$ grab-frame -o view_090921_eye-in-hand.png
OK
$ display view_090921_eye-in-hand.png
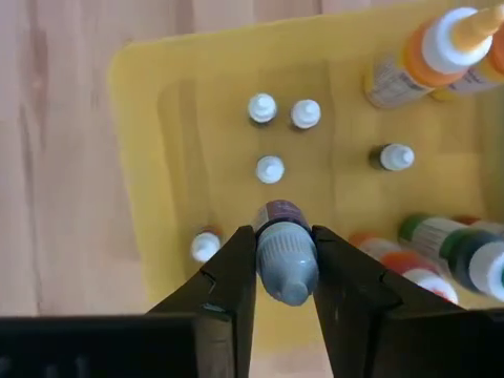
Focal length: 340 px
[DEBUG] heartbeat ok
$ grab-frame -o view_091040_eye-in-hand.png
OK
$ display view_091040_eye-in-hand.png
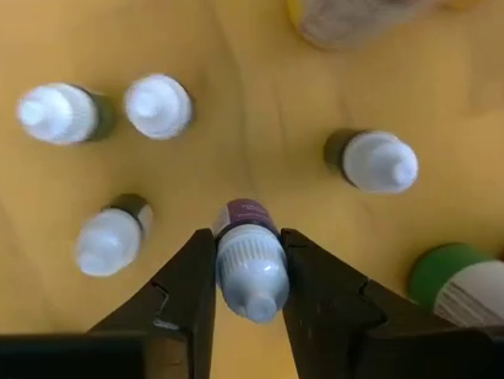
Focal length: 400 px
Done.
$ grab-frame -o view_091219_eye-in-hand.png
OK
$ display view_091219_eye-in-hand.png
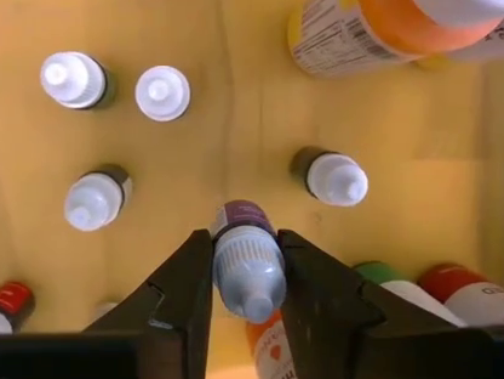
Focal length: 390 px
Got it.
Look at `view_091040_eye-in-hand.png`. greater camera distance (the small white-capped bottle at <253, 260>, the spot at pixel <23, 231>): the spot at pixel <23, 231>
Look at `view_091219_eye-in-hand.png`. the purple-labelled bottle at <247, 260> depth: 0.09 m
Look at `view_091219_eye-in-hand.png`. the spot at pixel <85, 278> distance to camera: 0.17 m
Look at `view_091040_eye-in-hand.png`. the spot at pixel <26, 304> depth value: 0.15 m
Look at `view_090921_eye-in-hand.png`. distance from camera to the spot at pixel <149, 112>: 0.25 m
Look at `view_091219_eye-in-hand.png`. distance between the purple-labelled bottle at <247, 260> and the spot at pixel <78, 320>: 0.12 m
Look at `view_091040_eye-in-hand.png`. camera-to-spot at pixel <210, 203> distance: 0.15 m
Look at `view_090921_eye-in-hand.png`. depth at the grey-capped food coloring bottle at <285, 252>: 0.09 m
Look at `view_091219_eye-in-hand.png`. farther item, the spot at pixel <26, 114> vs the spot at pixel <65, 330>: the spot at pixel <65, 330>
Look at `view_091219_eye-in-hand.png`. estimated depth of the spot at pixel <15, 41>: 0.14 m
